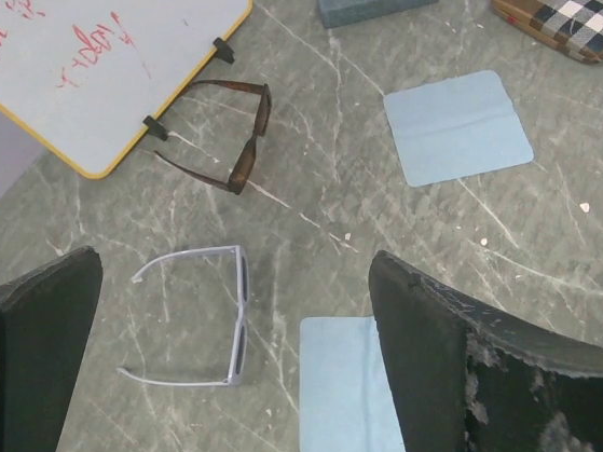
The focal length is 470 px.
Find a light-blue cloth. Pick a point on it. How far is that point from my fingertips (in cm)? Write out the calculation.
Where the fingertips would meet: pixel (232, 256), depth ≈ 14.9 cm
Light-blue cloth: pixel (460, 138), depth ≈ 54.2 cm
Forward = object depth - fingertip depth = 54.2 - 14.9 = 39.3 cm
Right of the fingertips ≈ 25.0 cm
Down from the fingertips ≈ -9.1 cm
Distance = √(forward² + right² + down²) = √(39.3² + 25.0² + (-9.1)²) = 47.5 cm
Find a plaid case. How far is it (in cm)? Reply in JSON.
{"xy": [543, 7], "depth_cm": 54.2}
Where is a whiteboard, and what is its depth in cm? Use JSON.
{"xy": [72, 25], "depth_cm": 57.2}
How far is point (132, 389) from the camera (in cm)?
52.3
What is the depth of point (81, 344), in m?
0.133
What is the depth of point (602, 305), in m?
0.440
